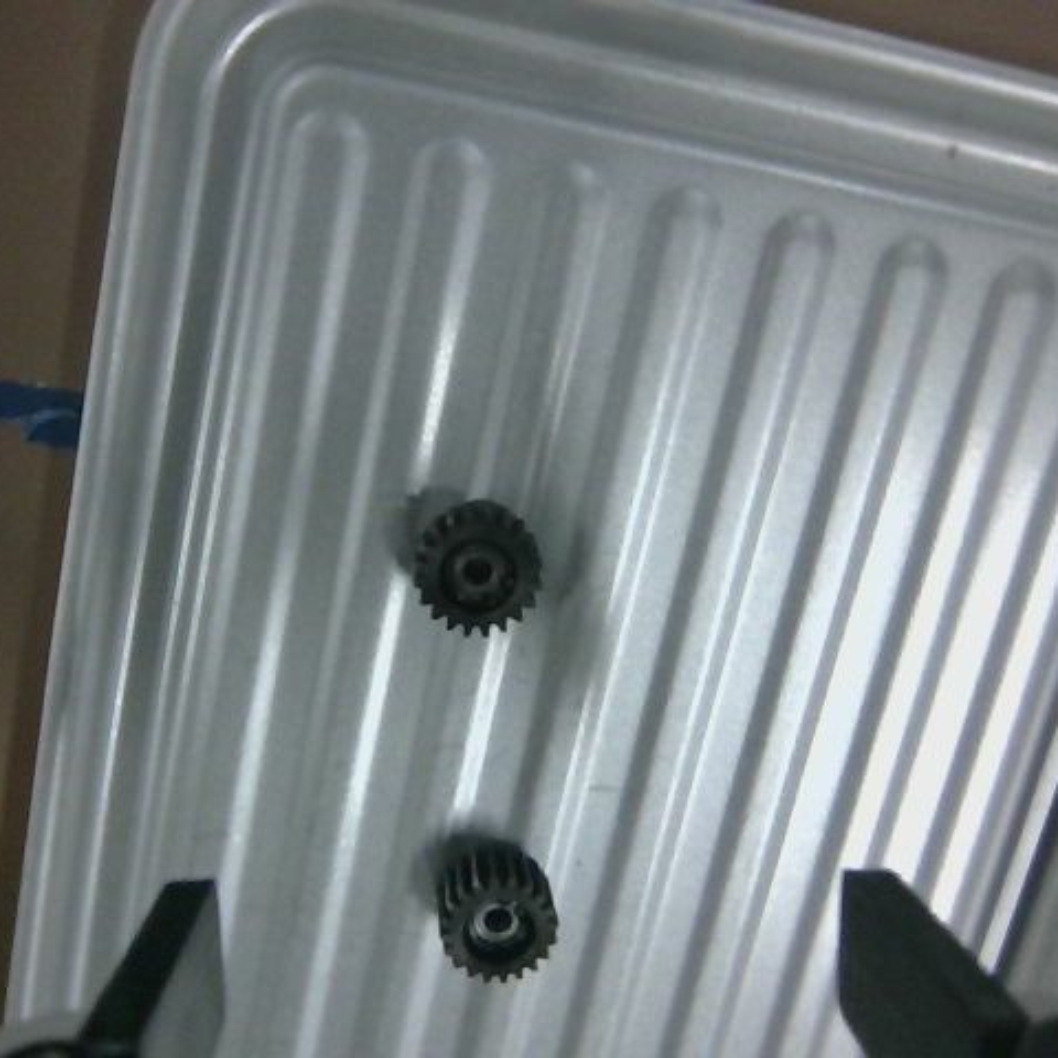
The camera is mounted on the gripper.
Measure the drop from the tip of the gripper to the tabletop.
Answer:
The tips are 34 millimetres up.
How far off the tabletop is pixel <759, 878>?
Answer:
It's 0 millimetres up.
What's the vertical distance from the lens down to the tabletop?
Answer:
The camera is at 179 millimetres.
